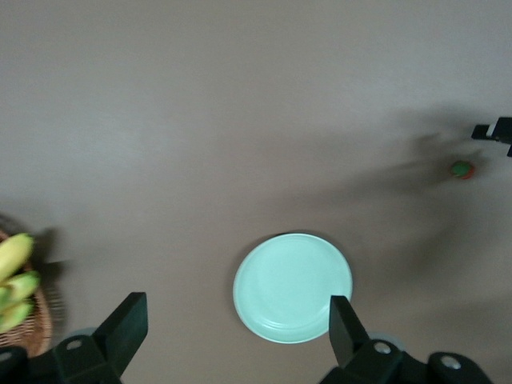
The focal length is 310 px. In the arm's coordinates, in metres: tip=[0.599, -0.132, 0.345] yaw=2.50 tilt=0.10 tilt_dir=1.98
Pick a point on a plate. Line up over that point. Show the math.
Plate: pixel (289, 278)
Spot straight below the gripper: (234, 204)
Gap right in the picture ≈ 0.090 m
Gap up in the picture ≈ -0.132 m
Picture right, in the arm's axes = (cos(yaw), sin(yaw)) = (cos(2.50), sin(2.50)) = (-0.801, 0.598)
Picture up, in the arm's axes = (-sin(yaw), cos(yaw)) = (-0.598, -0.801)
Move = gap right · picture right + gap up · picture up = 0.090 · (-0.801, 0.598) + (-0.132) · (-0.598, -0.801) = (0.007, 0.160) m
Goal = tip + move = (0.599, -0.132) + (0.007, 0.160) = (0.606, 0.028) m
Distance to move = √(0.007² + 0.160²) = 0.160 m
Lined up before the move (within 0.02 m)? 0.160 ≥ 0.02, so no
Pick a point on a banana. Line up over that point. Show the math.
Banana: pixel (14, 248)
Spot straight below the gripper: (234, 204)
Gap right in the picture ≈ -0.313 m
Gap up in the picture ≈ -0.042 m
Picture right, in the arm's axes = (cos(yaw), sin(yaw)) = (cos(2.50), sin(2.50)) = (-0.801, 0.598)
Picture up, in the arm's axes = (-sin(yaw), cos(yaw)) = (-0.598, -0.801)
Move = gap right · picture right + gap up · picture up = -0.313 · (-0.801, 0.598) + (-0.042) · (-0.598, -0.801) = (0.276, -0.154) m
Goal = tip + move = (0.599, -0.132) + (0.276, -0.154) = (0.875, -0.286) m
Distance to move = √(0.276² + (-0.154)²) = 0.316 m
Lined up before the move (within 0.02 m)? 0.316 ≥ 0.02, so no
